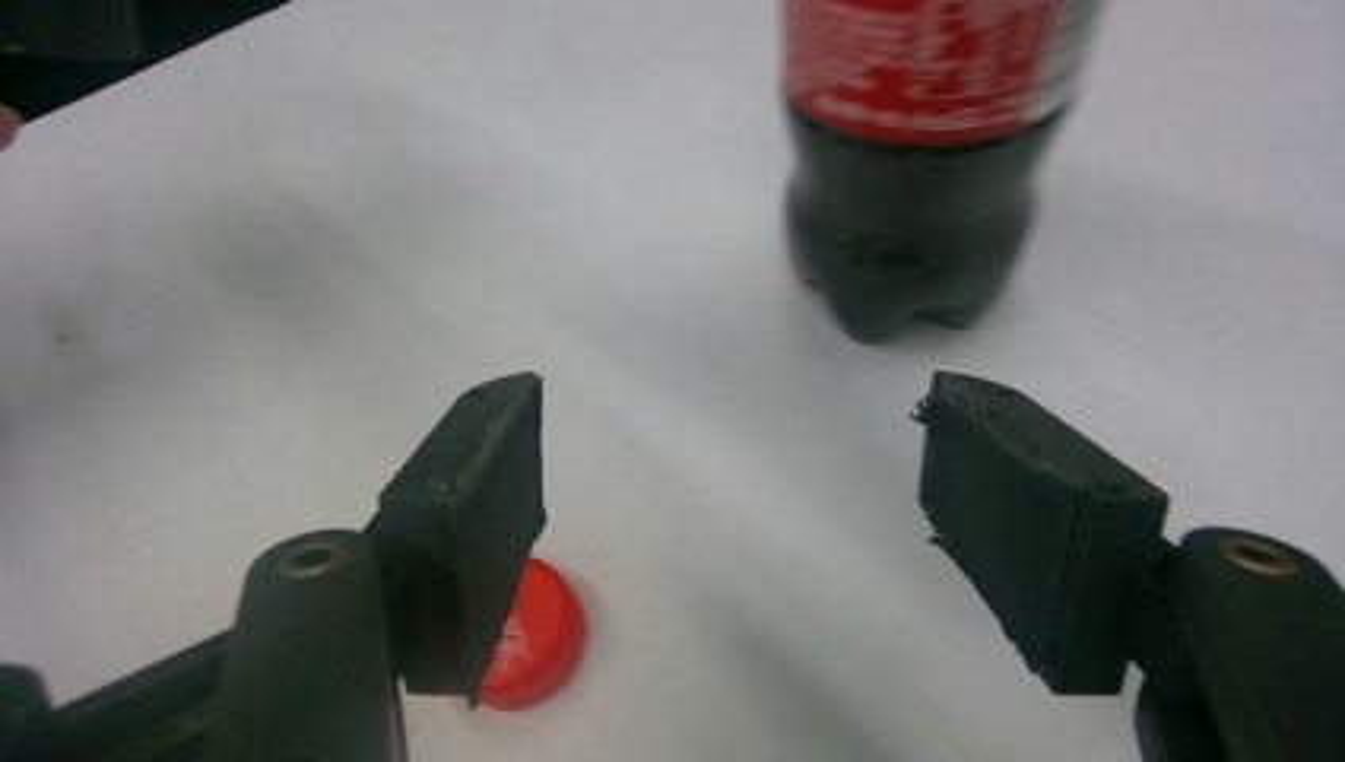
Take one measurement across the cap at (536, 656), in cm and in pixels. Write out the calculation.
Actual size: about 2.7 cm
Endpoints: (518, 710), (564, 579)
Apparent size = sqrt((564 - 518)^2 + (710 - 579)^2) = 139 px
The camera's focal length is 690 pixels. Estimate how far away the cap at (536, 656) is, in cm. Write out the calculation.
Distance from the camera = focal length * actual size / apparent size = 690 * 2.7 / 139 = 13.4 cm
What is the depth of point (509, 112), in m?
0.29
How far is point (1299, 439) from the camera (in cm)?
15.2
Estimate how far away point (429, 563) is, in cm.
6.9
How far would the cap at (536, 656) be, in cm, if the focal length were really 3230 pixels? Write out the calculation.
Distance from the camera = focal length * actual size / apparent size = 3230 * 2.7 / 139 = 62.7 cm
